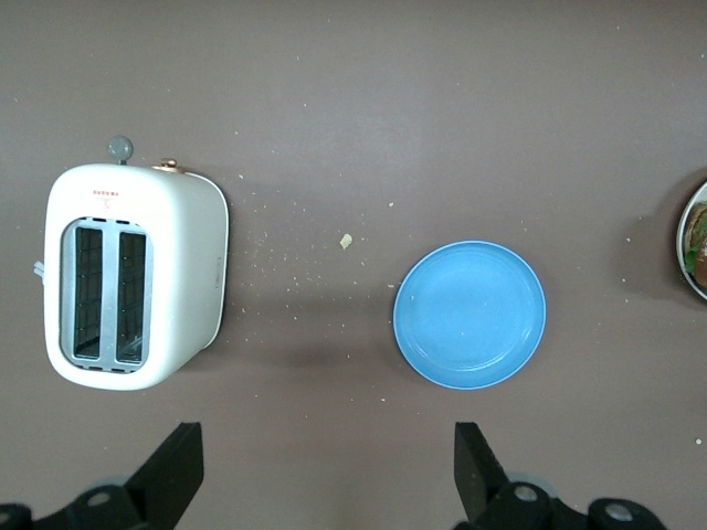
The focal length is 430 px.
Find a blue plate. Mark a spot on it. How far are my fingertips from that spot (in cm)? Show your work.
Where the fingertips would meet: pixel (330, 431), depth: about 16.4 cm
Blue plate: pixel (470, 303), depth: about 56.8 cm
Ahead = object depth - fingertip depth = 56.8 - 16.4 = 40.4 cm
Right of the fingertips: about 16.0 cm
Down from the fingertips: about -1.8 cm
Straight-line distance = sqrt(ahead^2 + right^2 + down^2) = sqrt(40.4^2 + 16.0^2 + (-1.8)^2) = 43.5 cm
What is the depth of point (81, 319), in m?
0.425
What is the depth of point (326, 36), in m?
0.523
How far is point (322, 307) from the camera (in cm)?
57.3
